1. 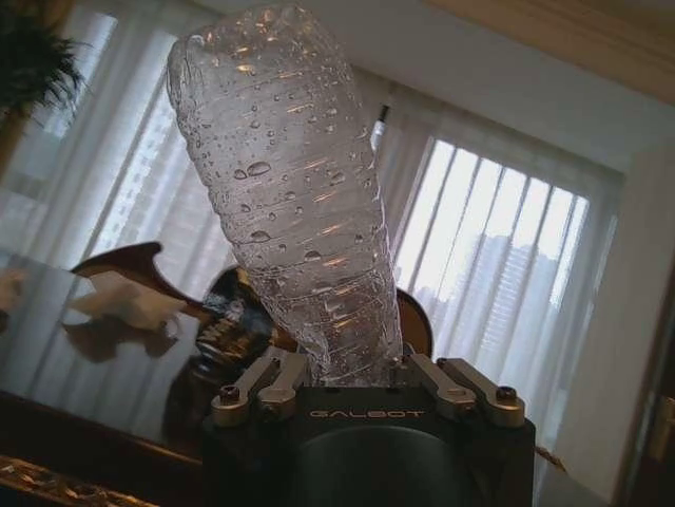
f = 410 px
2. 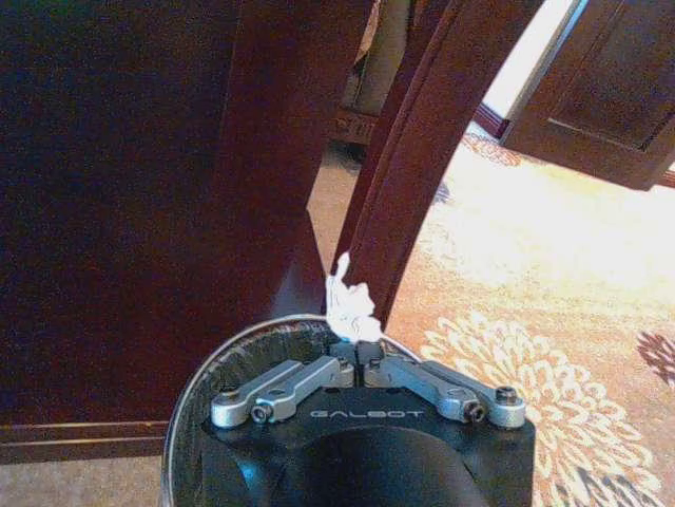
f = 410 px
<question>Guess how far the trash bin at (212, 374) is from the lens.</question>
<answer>~0.29 m</answer>
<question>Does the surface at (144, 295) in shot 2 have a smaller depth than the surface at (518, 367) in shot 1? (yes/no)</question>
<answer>yes</answer>
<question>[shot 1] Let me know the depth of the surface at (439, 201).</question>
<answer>~2.33 m</answer>
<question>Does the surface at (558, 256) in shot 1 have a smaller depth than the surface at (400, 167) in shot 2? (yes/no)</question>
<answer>no</answer>
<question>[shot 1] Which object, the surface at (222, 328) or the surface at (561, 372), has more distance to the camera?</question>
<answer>the surface at (561, 372)</answer>
